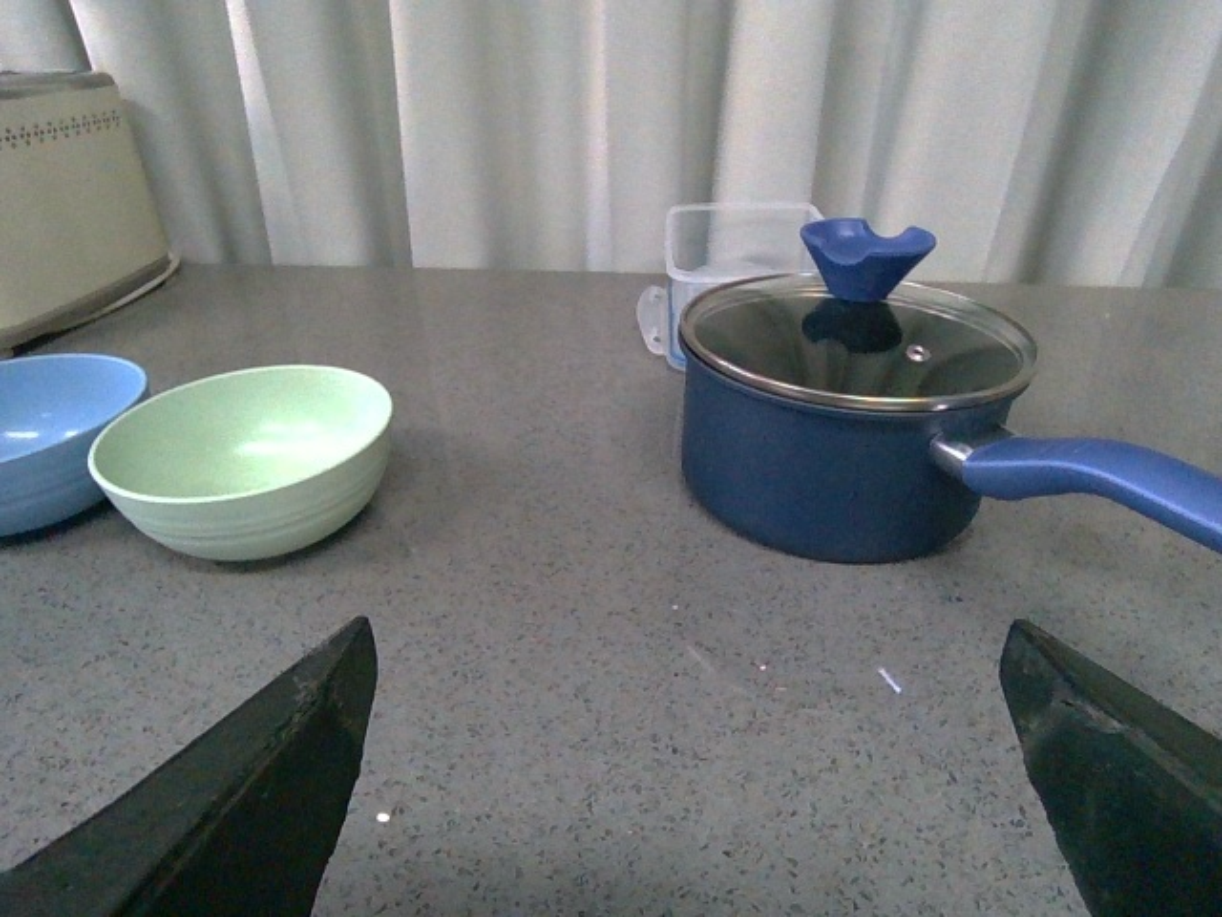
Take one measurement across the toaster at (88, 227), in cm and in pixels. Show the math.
Real size ≈ 21.3 cm
Edges: (88, 71), (88, 319)
Size in the image = 319 − 71 = 248 px
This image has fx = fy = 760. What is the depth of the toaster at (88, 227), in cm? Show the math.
Depth = focal length × real size ÷ size in the image = 760 × 21.3 ÷ 248 = 65.3 cm
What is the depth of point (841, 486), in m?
0.338
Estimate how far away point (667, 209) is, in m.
0.732
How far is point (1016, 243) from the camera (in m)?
0.740
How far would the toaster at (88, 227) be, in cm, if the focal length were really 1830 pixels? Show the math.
Depth = focal length × real size ÷ size in the image = 1830 × 21.3 ÷ 248 = 157.2 cm
